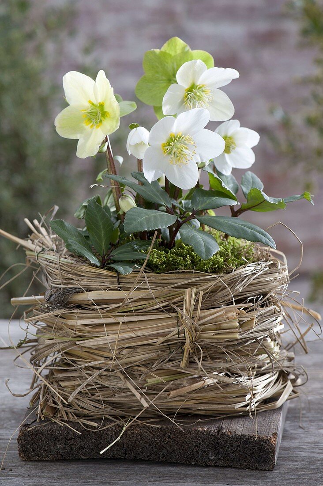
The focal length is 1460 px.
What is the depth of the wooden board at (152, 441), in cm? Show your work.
Endpoints: (18, 447), (281, 435)
Physical span ~ 22.3 cm
Apparent span = sqrt((281 - 18)**2 + (447 - 435)**2) = 263 px
Depth = focal length * physical span / apparent span = 1460 * 22.3 / 263 = 123.8 cm
